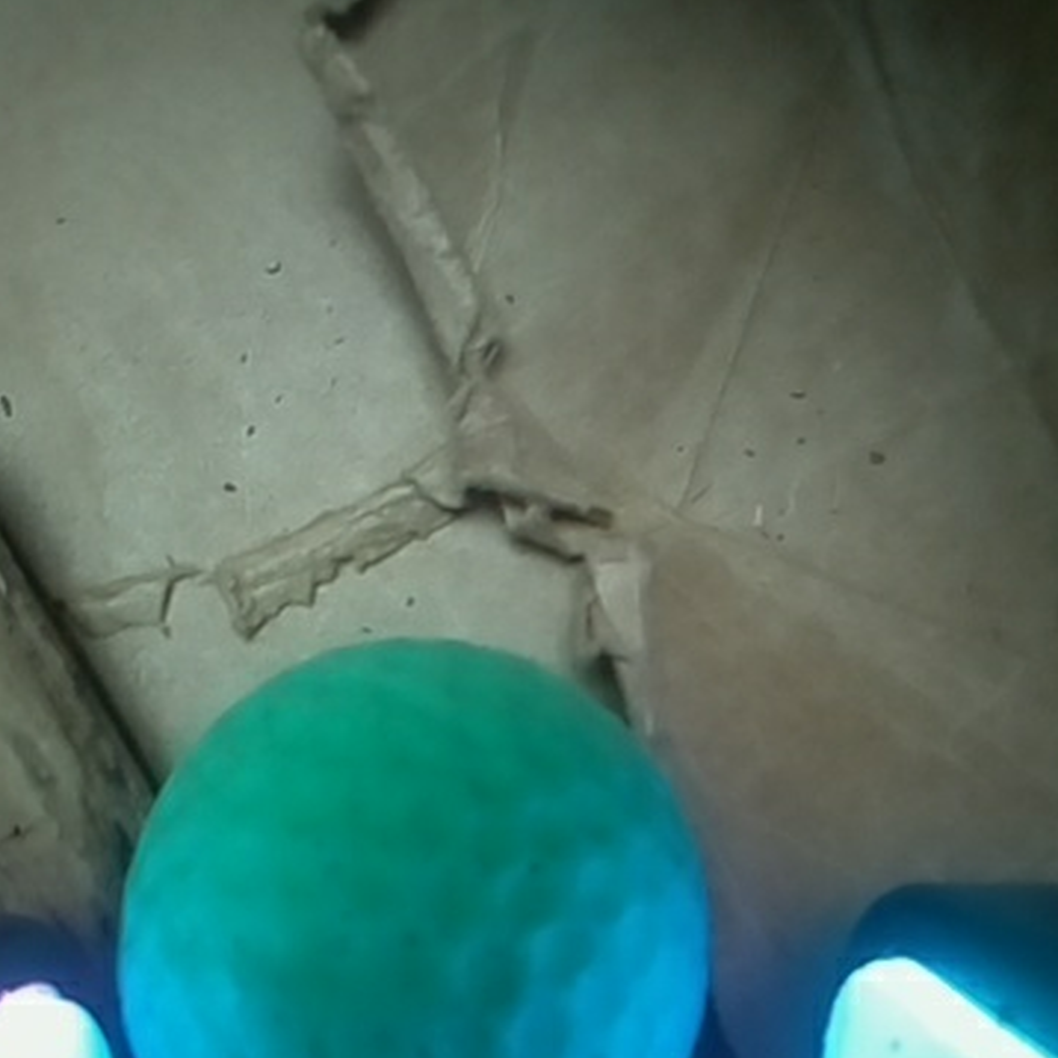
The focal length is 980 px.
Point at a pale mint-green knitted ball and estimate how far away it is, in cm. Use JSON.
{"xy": [400, 950], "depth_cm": 5.3}
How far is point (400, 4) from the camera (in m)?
0.081
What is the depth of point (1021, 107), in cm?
8.7
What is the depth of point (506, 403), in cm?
8.5
